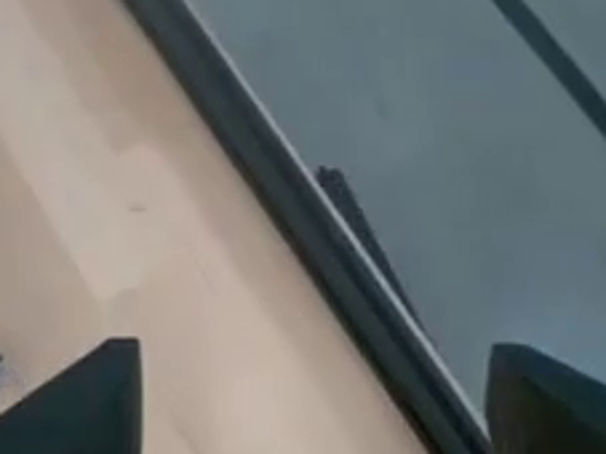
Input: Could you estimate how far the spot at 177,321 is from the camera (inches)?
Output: 16.0 in
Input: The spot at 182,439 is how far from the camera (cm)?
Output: 38.3 cm
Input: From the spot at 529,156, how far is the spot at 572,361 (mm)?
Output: 407 mm
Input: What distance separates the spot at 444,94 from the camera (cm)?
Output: 169.9 cm
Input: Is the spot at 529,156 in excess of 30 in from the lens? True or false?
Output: true
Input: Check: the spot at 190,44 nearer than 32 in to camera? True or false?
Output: true
